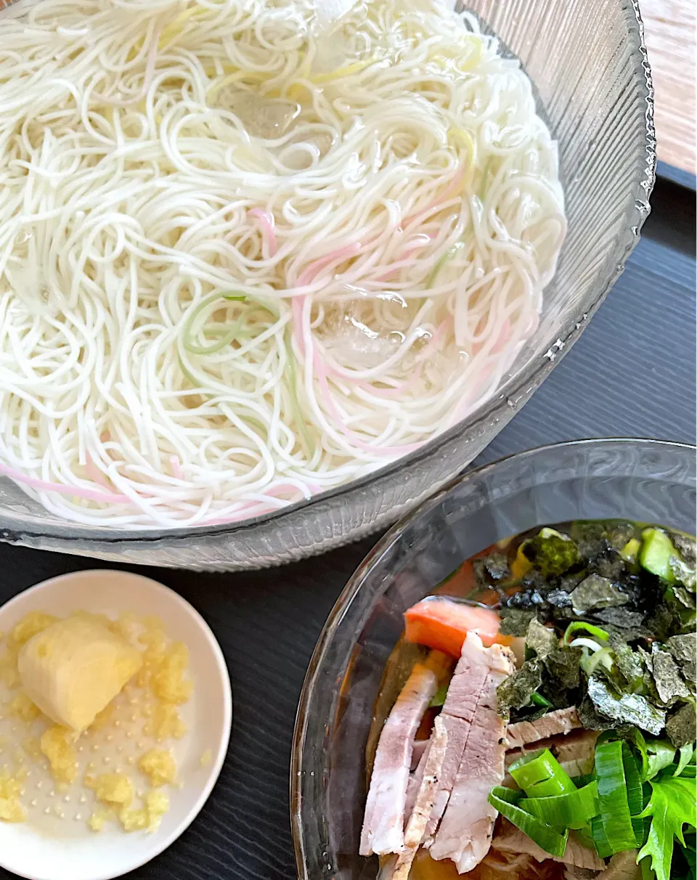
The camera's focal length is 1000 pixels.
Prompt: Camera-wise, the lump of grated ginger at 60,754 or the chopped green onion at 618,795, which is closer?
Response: Of the lump of grated ginger at 60,754 and the chopped green onion at 618,795, the lower depth value goes to the chopped green onion.

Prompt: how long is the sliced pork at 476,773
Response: The real-world length of the sliced pork at 476,773 comes to approximately 6.1 centimetres.

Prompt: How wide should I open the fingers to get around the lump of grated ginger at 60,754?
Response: The lump of grated ginger at 60,754 is roughly 0.8 centimetres across.

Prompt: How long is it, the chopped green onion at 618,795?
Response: The physical length of the chopped green onion at 618,795 comes to roughly 2.8 centimetres.

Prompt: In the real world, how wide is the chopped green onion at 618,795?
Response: The real width of the chopped green onion at 618,795 is roughly 1.1 centimetres.

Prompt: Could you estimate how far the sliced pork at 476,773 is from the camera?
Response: The z-distance from the camera to the sliced pork at 476,773 is 27.0 centimetres.

